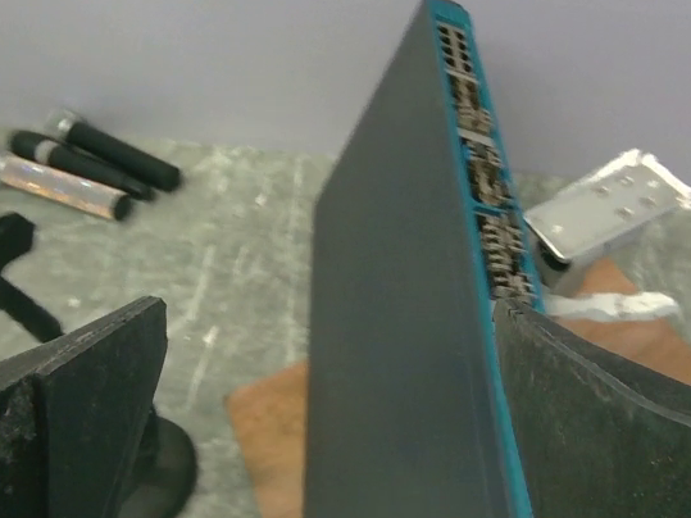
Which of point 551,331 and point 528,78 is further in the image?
point 528,78

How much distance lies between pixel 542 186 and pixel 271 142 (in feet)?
1.19

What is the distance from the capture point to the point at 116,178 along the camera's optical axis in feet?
2.36

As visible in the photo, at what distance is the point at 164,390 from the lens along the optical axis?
0.58 m

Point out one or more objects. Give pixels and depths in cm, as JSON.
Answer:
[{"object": "metal bracket", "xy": [608, 204], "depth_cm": 34.0}, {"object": "leaning black panel", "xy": [396, 355], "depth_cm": 36.4}]

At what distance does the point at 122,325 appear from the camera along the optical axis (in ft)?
0.40

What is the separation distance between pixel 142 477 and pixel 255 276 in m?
0.24

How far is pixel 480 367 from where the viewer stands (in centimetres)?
27.1

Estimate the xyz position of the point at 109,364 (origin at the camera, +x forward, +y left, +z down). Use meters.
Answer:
(0.115, 0.049, 0.022)

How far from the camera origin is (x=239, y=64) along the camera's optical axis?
0.66 m

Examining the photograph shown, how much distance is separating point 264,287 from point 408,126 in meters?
0.29

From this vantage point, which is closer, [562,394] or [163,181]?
[562,394]

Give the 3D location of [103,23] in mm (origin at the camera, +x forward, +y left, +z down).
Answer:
(653, 291, -282)

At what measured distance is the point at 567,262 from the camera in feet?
1.06

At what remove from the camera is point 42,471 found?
92 mm

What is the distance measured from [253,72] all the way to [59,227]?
0.32 meters

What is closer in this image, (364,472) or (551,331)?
(551,331)

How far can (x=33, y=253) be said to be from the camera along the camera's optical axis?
696 millimetres
